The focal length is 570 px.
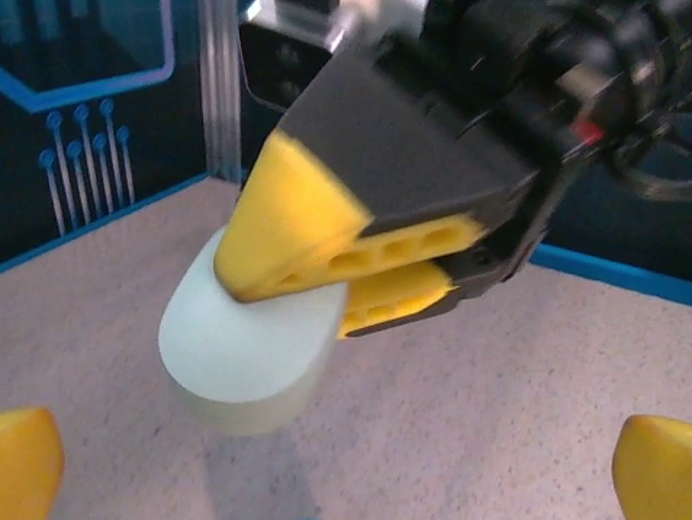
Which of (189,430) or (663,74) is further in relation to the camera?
(189,430)

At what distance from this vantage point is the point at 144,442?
15.22 inches

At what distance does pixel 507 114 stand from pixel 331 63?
0.047 meters

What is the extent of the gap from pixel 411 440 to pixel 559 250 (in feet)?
1.256

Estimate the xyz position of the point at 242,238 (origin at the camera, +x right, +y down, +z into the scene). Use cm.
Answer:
(-2.5, -0.5, 13.5)

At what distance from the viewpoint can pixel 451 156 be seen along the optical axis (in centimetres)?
13.3

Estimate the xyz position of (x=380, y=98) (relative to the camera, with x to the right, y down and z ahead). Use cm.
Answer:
(0.9, -4.1, 14.1)

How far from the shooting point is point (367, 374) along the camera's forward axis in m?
0.461

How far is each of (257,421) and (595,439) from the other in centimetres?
35.3

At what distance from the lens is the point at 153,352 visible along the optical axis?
46.9cm

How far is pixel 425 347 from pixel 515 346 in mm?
80

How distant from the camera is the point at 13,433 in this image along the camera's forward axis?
0.081 m

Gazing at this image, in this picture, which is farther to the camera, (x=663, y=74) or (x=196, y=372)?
(x=663, y=74)

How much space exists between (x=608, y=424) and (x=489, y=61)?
368 millimetres

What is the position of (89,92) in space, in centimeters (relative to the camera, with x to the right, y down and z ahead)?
(-30.0, -19.5, 63.8)

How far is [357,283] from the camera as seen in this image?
16.9 cm

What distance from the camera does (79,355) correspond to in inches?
18.12

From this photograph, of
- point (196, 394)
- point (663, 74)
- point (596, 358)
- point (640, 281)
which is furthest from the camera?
point (640, 281)

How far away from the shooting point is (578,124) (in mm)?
141

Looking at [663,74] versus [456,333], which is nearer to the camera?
[663,74]

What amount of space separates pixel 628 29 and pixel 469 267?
0.083 metres

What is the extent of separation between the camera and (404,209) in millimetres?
126

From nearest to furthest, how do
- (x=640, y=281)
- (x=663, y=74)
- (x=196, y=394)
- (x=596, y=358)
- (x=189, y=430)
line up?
(x=196, y=394) → (x=663, y=74) → (x=189, y=430) → (x=596, y=358) → (x=640, y=281)
